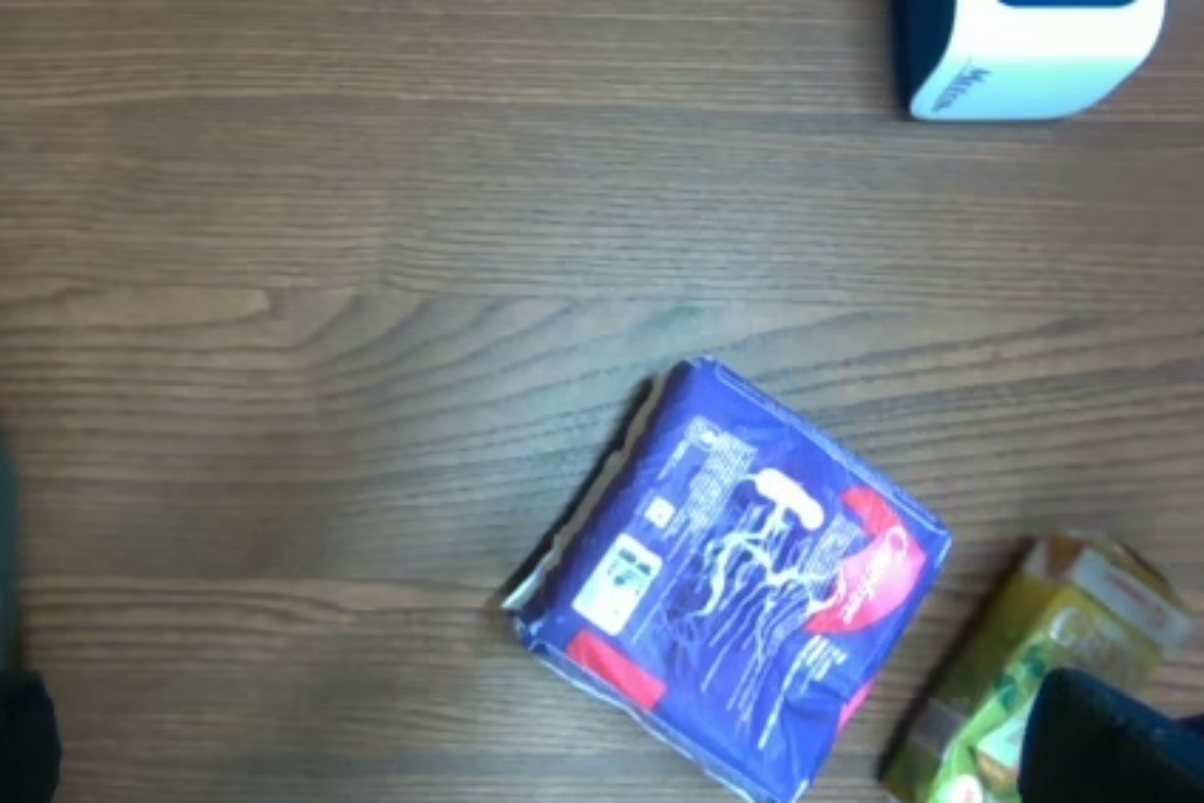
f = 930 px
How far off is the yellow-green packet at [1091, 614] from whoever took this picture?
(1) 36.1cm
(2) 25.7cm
(1)
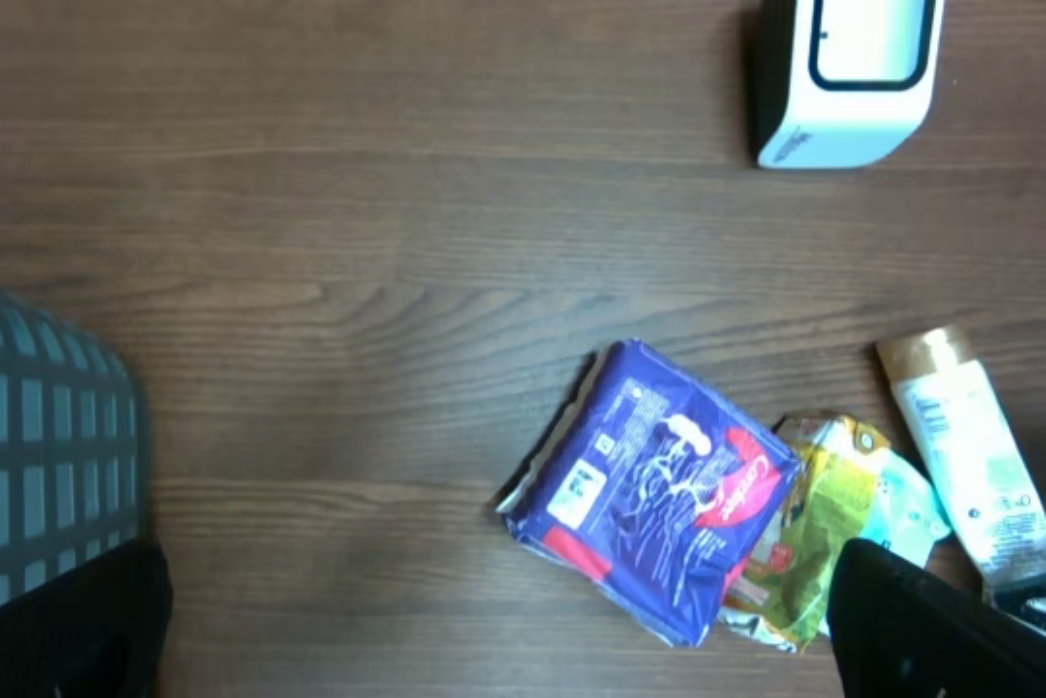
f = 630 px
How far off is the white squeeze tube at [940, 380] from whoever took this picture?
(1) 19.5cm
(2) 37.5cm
(2)
